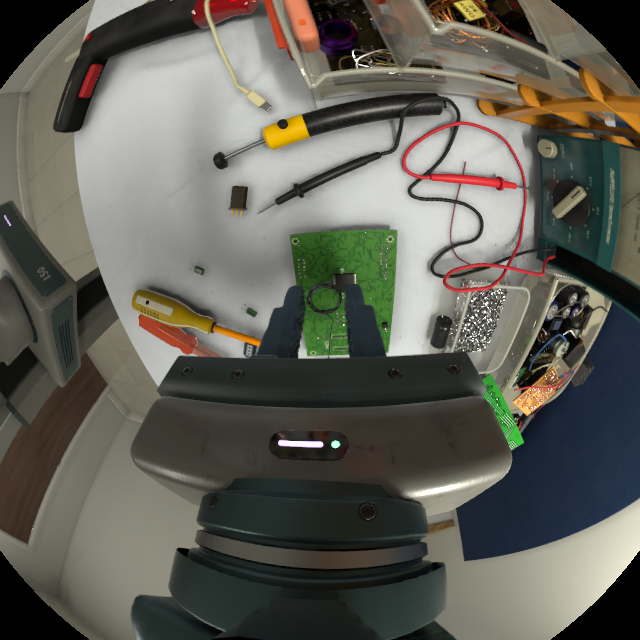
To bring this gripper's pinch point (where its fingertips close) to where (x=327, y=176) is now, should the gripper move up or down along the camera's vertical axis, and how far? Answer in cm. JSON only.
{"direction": "up", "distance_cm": 8.9}

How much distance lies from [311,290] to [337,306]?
0.069ft

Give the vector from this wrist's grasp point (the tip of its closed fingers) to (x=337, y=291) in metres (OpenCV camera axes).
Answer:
(0.008, -0.003, -0.006)

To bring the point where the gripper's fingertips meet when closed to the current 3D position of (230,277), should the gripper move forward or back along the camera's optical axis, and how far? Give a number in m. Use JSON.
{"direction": "forward", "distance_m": 0.047}

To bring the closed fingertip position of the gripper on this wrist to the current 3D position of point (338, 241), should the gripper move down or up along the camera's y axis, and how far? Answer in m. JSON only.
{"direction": "up", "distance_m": 0.045}

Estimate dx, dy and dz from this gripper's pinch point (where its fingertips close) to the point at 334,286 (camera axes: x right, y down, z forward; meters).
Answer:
(0.006, -0.006, -0.008)

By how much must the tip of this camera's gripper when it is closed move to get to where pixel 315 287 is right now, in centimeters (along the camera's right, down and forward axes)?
(-0.6, -0.6, -0.6)

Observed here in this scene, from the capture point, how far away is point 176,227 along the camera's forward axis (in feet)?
0.600

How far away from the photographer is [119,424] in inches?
69.43

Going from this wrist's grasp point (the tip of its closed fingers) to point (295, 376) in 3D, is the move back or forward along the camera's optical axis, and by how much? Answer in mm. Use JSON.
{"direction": "back", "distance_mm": 91}

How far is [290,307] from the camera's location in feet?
0.435

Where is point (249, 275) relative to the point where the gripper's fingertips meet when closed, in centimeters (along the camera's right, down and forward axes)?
(-6.8, -2.5, 4.5)

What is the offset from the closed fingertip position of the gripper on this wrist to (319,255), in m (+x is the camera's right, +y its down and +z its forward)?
(-0.004, -0.035, 0.020)

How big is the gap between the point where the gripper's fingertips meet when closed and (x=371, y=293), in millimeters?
55

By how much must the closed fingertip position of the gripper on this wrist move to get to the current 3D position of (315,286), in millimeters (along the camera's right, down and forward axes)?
(-6, -6, -8)

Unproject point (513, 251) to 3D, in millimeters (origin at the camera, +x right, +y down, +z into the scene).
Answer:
(182, -64, 165)

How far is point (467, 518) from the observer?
49.2cm

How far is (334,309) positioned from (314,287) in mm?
22

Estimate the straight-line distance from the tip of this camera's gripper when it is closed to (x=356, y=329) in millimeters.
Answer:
56

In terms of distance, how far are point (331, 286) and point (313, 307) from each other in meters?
0.019
